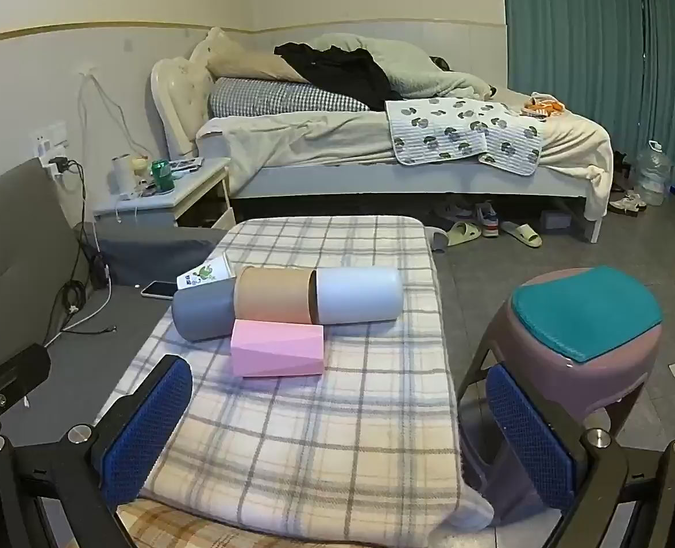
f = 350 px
- Camera distance of the surface at (620,116)? A rough figure will do.
- The distance from the camera to the surface at (620,116) is 7 ft.
- is the camera less than 3 ft away from the surface at (552,199)
Reply YES or NO.
- NO.
- Need the closer of the surface at (377,126) and the surface at (342,12) to the camera.
- Checking the surface at (377,126) against the surface at (342,12), the one with less depth is the surface at (377,126).
- how far away is the surface at (290,156) from the camera in this shot
A rough figure will do.
- The distance from the camera to the surface at (290,156) comes out to 5 ft.
- whether the surface at (443,486) is farther from the viewer than the surface at (277,296)
Reply YES or NO.
- NO.
